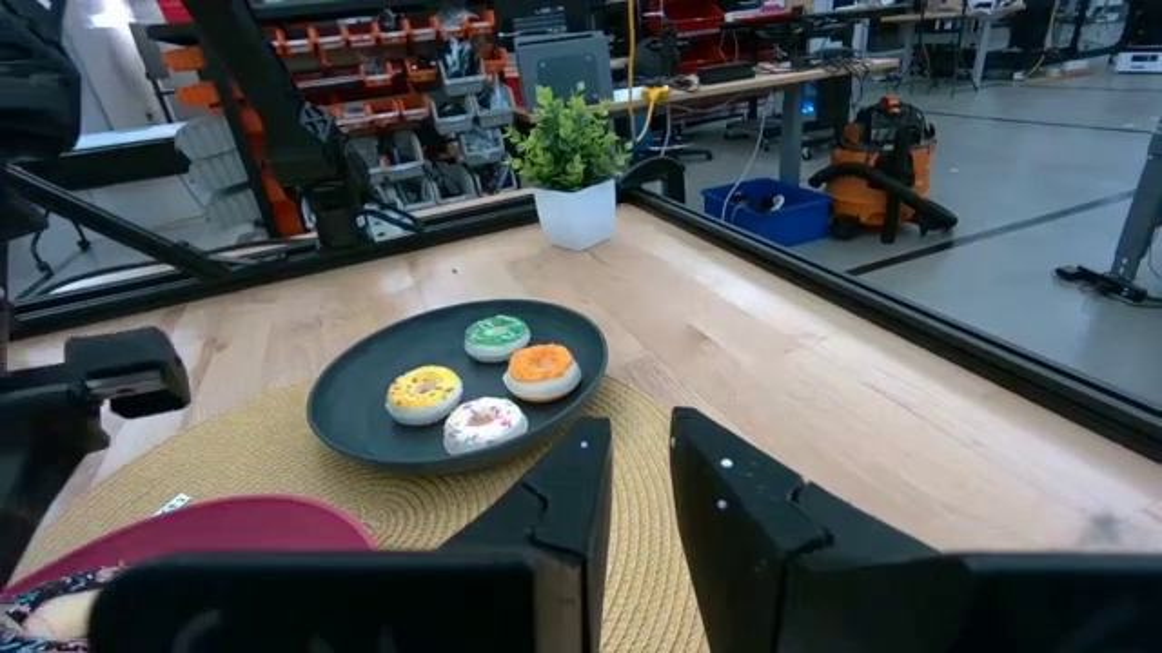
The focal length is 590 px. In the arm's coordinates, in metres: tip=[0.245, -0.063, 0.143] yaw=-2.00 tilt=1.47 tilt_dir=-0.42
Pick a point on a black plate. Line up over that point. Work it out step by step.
Black plate: at (345, 410)
Spot straight below the gripper: below the picture
Error right in the picture ≈ -0.183 m
Error up in the picture ≈ 0.227 m
Picture right, in the arm's axes = (cos(yaw), sin(yaw)) = (cos(-2.00), sin(-2.00)) = (-0.416, -0.909)
Picture up, in the arm's axes = (-sin(yaw), cos(yaw)) = (0.909, -0.416)
Move = error right * picture right + error up * picture up = -0.183 * (-0.416, -0.909) + 0.227 * (0.909, -0.416) = (0.282, 0.072) m
Goal = tip + move = (0.245, -0.063) + (0.282, 0.072) = (0.527, 0.009) m
Length of the move = sqrt(0.282^2 + 0.072^2) = 0.291 m
Lined up before the move (within 0.02 m)? 0.291 >= 0.02, so no
